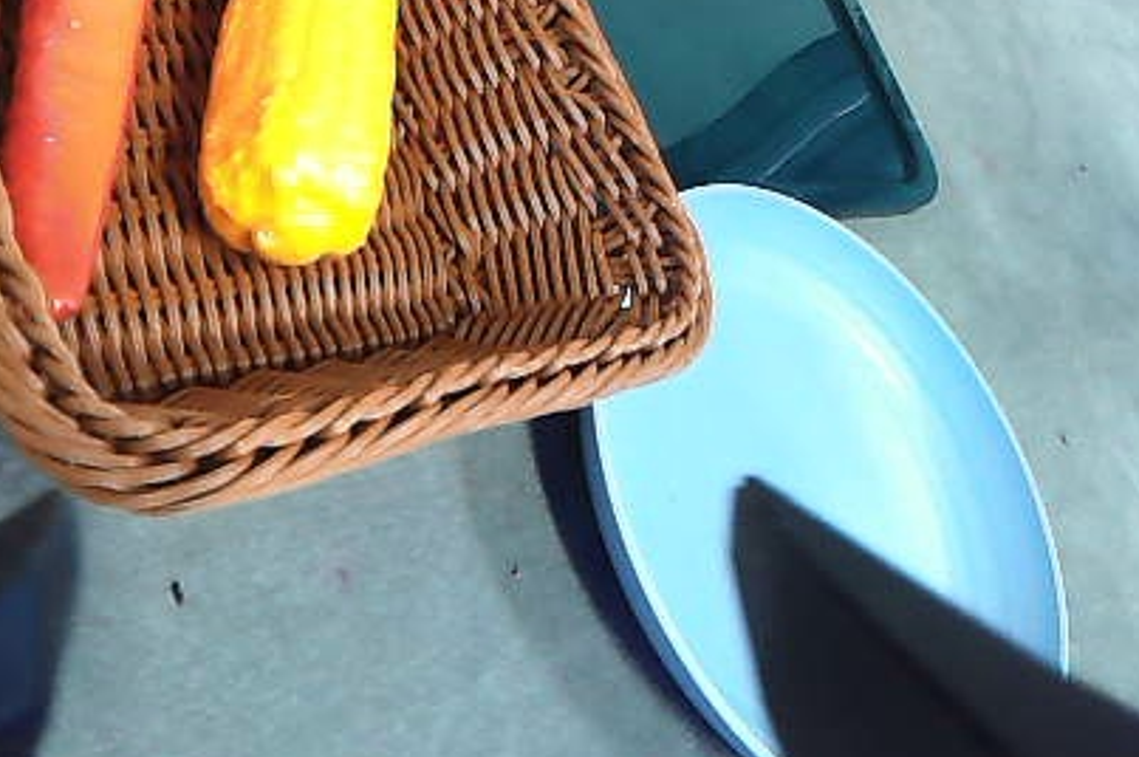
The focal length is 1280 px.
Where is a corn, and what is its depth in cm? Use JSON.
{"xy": [306, 52], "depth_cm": 30.6}
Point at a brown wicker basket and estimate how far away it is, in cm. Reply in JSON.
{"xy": [614, 309], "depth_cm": 33.3}
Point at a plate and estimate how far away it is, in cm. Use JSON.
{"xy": [840, 436], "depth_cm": 44.8}
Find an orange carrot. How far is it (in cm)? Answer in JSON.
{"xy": [91, 26], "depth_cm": 29.5}
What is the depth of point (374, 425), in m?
0.264
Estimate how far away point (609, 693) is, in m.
0.344
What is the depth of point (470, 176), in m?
0.371
